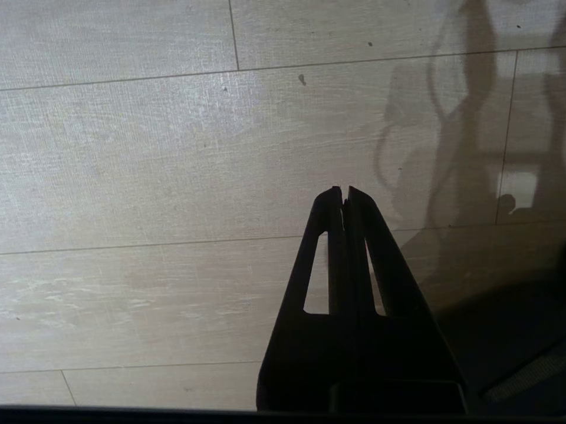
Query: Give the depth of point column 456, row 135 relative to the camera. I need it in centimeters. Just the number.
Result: 40.7
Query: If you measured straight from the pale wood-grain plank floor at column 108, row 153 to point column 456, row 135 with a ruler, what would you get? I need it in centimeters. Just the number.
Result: 39.0
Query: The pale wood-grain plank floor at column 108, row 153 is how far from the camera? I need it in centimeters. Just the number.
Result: 44.9
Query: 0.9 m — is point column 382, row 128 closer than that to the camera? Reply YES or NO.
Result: YES
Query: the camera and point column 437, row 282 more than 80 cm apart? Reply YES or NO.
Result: NO
